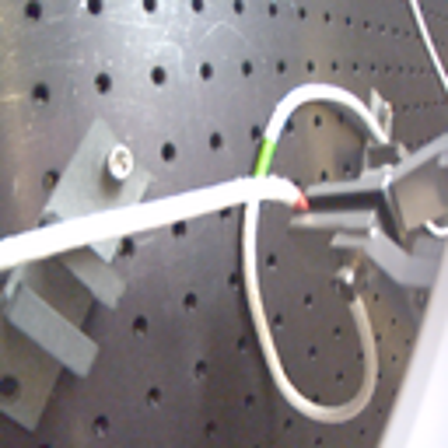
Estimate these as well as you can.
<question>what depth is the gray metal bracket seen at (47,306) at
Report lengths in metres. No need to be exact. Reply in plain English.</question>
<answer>It's roughly 0.10 m from the lens.</answer>
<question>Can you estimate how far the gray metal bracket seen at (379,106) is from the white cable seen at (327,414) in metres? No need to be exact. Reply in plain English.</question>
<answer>approx 0.17 m</answer>
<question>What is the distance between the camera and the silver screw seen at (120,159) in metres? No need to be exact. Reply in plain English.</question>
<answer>Approximately 0.13 m.</answer>
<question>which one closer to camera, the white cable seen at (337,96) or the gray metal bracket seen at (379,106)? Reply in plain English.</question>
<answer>Closer: the white cable</answer>
